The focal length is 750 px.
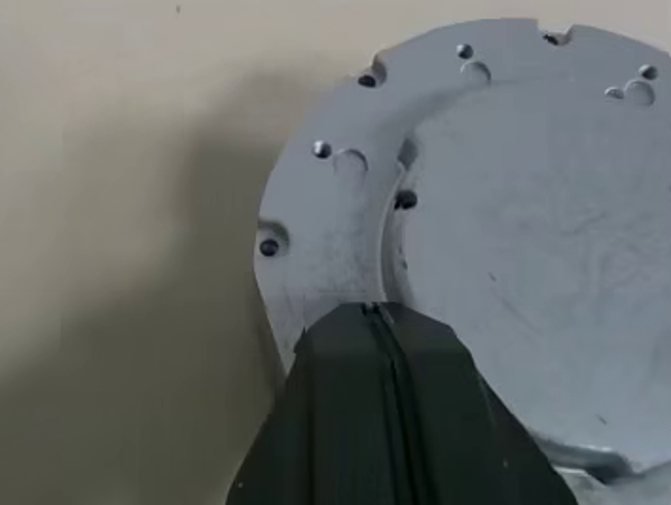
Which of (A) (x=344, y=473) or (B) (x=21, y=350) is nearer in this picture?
(A) (x=344, y=473)

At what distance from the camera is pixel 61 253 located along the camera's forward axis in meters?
0.125

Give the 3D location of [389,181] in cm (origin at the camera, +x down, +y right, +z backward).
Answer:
(-1.1, 0.8, -11.8)

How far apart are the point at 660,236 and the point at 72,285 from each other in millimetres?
97

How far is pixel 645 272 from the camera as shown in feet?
0.374

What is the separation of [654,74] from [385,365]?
9.6 centimetres

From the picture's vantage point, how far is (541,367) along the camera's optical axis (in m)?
0.102

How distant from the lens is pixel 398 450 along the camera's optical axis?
6.7 cm

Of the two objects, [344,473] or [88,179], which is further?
[88,179]

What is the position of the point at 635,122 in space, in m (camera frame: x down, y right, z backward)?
(-0.022, 0.051, -0.127)

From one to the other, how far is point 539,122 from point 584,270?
27 mm

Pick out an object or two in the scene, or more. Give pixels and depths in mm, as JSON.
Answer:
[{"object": "matt grey stepped lid", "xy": [588, 245], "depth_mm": 114}]

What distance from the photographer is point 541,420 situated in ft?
0.325

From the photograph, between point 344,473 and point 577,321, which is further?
point 577,321

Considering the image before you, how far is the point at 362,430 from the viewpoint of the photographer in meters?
0.066

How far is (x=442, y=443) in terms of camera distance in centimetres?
6.4

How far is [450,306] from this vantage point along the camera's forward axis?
103 millimetres
